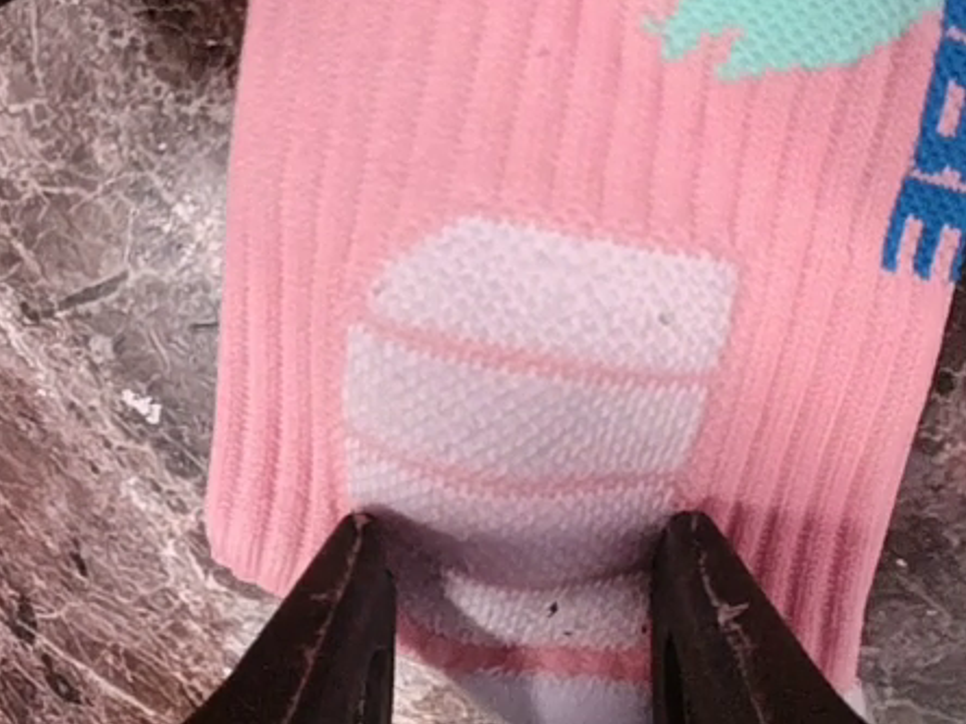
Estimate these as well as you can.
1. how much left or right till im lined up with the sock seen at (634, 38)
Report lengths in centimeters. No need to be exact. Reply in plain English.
Best guess: 1 cm right.
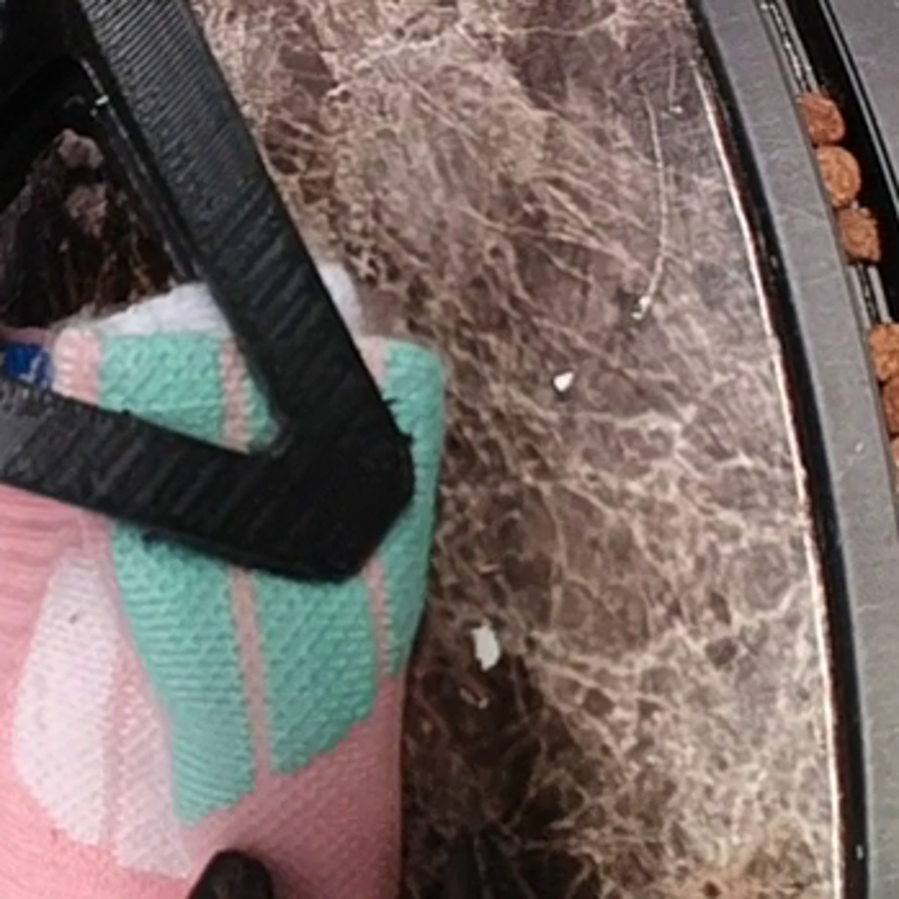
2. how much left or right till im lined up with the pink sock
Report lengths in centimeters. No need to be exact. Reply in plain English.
Best guess: 4 cm left.
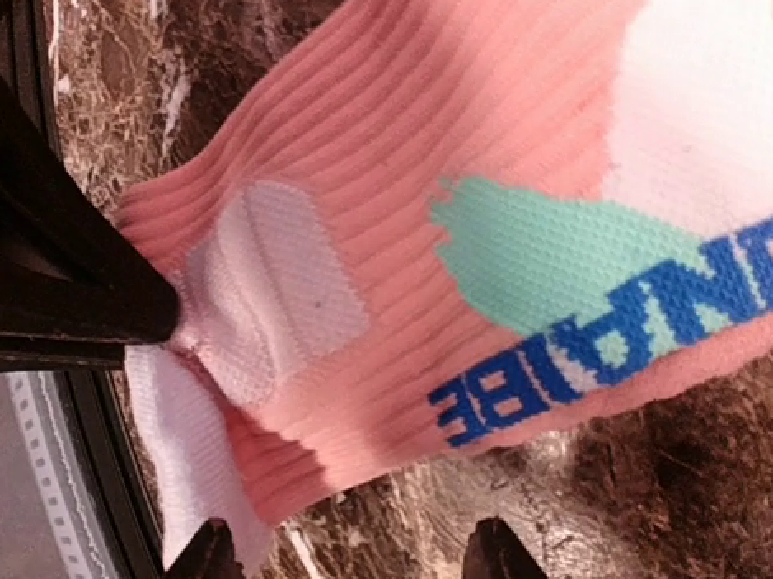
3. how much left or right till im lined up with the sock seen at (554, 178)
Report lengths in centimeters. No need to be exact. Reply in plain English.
Best guess: 3 cm right.
